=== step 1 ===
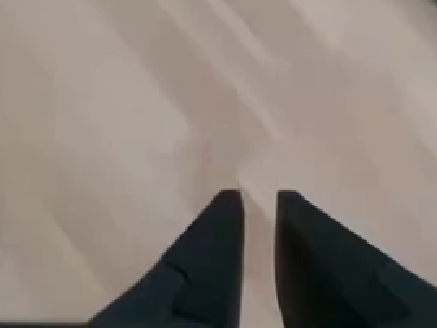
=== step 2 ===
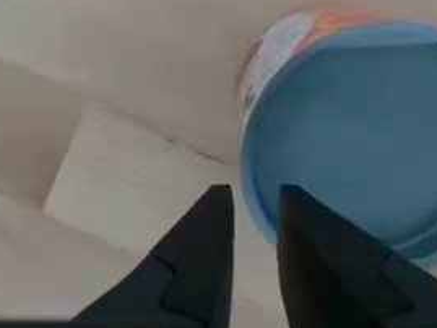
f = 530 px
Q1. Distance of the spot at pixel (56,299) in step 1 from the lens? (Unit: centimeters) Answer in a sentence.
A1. The spot at pixel (56,299) in step 1 sits about 45.1 cm away.

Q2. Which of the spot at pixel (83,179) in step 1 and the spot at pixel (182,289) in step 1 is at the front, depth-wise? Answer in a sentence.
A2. The spot at pixel (182,289) in step 1 is nearer.

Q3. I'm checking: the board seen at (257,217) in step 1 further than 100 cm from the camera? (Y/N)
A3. N

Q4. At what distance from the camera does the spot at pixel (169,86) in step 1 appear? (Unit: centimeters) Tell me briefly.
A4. Roughly 46.5 cm from the viewpoint.

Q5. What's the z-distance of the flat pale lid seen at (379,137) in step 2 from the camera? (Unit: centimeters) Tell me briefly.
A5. Looks like 12.5 cm.

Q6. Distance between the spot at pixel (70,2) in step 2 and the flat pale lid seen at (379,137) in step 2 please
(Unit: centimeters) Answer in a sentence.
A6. I'd say 10.6 cm.

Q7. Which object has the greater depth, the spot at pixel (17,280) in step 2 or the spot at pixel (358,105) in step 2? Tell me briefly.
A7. Probably the spot at pixel (17,280) in step 2.

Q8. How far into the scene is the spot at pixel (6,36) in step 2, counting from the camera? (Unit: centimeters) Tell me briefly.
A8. About 17.1 cm from the camera.

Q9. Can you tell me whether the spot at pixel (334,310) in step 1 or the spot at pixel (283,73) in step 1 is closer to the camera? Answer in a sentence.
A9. That's the spot at pixel (334,310) in step 1.

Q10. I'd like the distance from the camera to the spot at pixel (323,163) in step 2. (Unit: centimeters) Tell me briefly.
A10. Depth: 12.7 cm.

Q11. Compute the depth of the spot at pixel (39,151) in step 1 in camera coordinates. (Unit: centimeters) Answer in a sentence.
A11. That's 46.3 cm.

